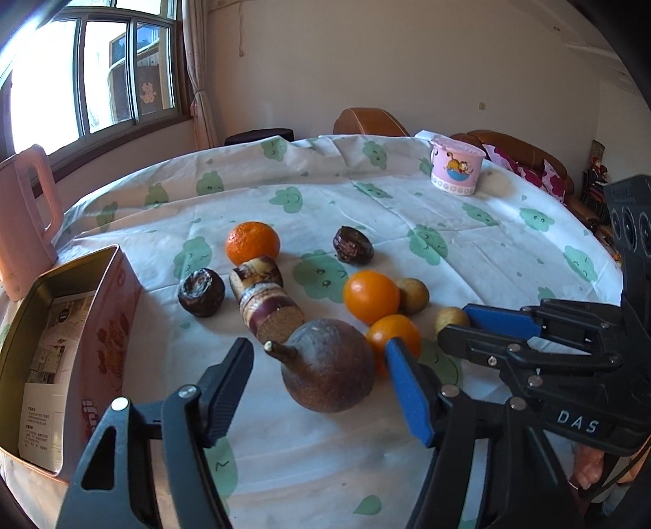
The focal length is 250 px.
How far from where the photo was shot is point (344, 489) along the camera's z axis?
88 mm

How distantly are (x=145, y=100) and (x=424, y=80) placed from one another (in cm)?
247.2

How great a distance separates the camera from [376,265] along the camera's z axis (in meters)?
0.215

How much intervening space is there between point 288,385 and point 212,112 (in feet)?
8.408

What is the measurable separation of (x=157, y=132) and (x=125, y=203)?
5.266ft

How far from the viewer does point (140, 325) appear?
0.162 metres

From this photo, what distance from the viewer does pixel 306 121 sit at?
2078 millimetres

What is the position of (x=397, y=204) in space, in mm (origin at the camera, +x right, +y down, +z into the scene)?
(105, -99, 310)

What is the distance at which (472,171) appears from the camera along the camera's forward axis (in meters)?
0.329

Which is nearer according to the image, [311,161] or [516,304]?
[516,304]

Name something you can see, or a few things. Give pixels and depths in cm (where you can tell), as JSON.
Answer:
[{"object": "open pink tin box", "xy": [81, 326]}, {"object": "stem", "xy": [283, 352], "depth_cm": 10.4}, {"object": "pink cartoon cup", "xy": [457, 165], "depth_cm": 32.9}]

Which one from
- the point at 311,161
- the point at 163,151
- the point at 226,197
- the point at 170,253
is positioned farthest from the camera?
the point at 163,151

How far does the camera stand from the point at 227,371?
0.087 metres

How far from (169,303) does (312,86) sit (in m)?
2.467

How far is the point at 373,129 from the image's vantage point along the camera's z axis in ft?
3.771

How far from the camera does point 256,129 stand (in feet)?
6.908

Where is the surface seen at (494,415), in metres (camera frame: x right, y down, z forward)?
(0.060, 0.046, 0.059)

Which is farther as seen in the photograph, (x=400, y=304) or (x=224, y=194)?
(x=224, y=194)
